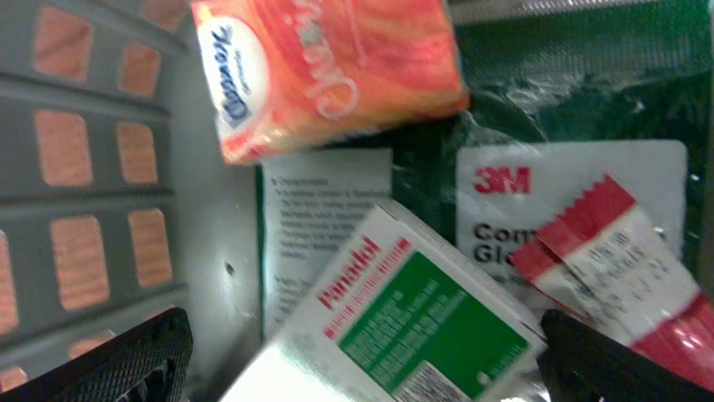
Is it untrue that the orange pack is not left of the red packet seen at (x=598, y=261)?
Yes.
To swap the places of the orange pack and the red packet seen at (x=598, y=261), which way in the image must the orange pack move, right or left?
Right.
